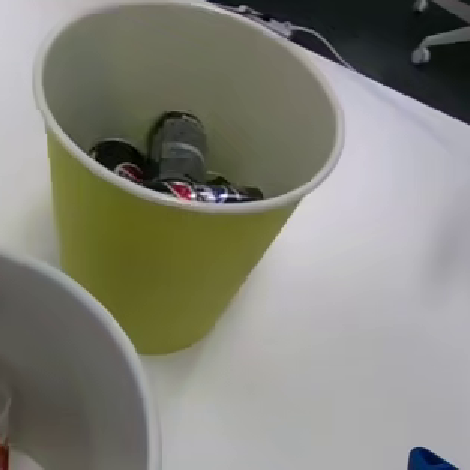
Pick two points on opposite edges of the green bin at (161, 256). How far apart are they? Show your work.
True span: about 18.8 cm
Opposite edges: (38, 65), (271, 242)
Apparent span = sqrt((271 - 38)^2 + (242 - 65)^2) = 293 px
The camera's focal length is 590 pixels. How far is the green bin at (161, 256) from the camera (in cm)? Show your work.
Distance from the camera = focal length * true span / apparent span = 590 * 18.8 / 293 = 37.9 cm
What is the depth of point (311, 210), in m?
0.667
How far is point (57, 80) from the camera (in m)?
0.400
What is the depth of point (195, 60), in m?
0.474
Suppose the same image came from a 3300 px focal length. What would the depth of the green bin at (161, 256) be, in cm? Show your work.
Distance from the camera = focal length * true span / apparent span = 3300 * 18.8 / 293 = 211.7 cm
